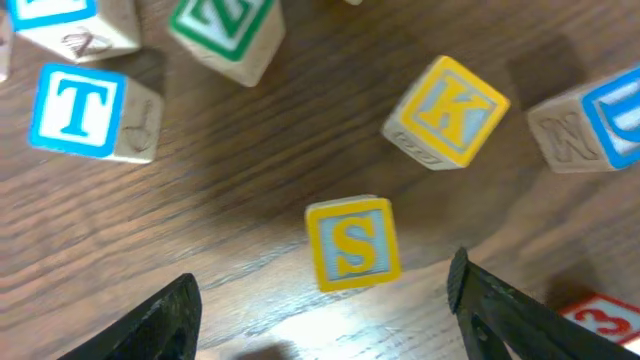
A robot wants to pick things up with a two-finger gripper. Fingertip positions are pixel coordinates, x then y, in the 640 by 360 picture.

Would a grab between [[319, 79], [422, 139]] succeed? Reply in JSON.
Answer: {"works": false, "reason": "finger_hits_object"}

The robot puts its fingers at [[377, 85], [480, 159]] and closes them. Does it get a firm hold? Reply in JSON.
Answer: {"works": true}

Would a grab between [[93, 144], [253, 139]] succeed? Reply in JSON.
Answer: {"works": false, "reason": "finger_hits_object"}

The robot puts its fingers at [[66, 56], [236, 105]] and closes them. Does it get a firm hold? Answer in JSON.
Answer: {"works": false, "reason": "blocked"}

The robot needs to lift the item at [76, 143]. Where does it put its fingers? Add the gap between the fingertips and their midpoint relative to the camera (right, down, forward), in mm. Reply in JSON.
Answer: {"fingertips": [[32, 95], [205, 134]], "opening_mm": 75, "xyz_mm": [-83, -27, 136]}

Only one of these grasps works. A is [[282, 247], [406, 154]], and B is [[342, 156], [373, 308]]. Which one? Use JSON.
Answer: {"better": "B", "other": "blocked"}

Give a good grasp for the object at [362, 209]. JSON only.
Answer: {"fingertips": [[284, 245], [407, 223]]}

